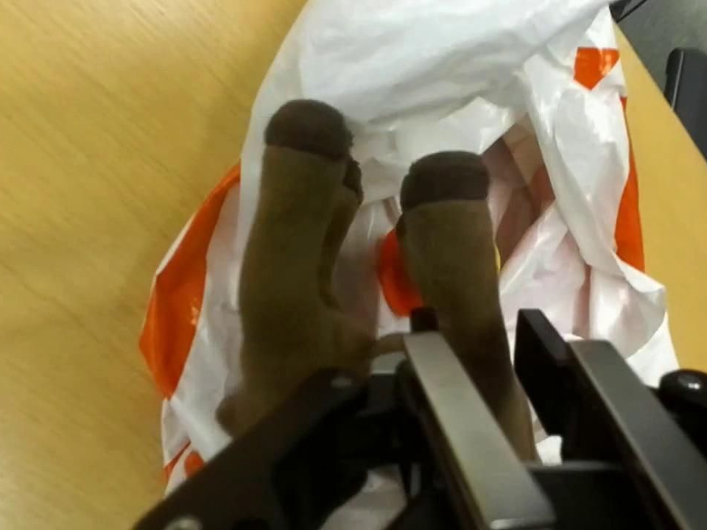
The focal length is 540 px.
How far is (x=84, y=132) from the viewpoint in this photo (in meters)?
0.246

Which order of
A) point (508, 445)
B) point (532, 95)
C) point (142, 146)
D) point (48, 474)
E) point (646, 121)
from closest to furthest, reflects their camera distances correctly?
point (508, 445) < point (48, 474) < point (142, 146) < point (532, 95) < point (646, 121)

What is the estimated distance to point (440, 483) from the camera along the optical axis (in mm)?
91

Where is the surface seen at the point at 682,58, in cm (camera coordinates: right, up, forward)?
(54.3, 34.2, 86.8)

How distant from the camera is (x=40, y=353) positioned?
0.762ft

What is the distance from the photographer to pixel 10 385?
8.94 inches

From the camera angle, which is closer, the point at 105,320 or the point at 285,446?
the point at 285,446

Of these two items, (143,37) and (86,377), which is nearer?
(86,377)

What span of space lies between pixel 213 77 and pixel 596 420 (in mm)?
237

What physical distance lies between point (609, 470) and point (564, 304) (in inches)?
10.75

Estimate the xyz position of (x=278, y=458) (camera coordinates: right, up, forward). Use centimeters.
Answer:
(-1.2, -3.2, 9.0)

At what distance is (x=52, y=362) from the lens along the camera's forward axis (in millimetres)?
234

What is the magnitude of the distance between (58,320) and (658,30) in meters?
2.725

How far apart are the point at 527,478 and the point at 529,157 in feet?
1.003

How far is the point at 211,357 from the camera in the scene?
0.717ft

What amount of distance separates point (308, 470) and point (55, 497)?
187 millimetres

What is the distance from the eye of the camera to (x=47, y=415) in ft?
0.759

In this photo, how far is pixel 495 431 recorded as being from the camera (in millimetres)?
92

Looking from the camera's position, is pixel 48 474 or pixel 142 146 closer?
pixel 48 474

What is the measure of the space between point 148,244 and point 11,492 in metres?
0.113

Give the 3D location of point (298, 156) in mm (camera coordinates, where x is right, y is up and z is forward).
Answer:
(-17, 34, 172)

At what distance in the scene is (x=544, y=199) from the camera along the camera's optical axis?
0.352 m

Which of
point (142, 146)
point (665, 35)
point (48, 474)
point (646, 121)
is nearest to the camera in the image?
point (48, 474)
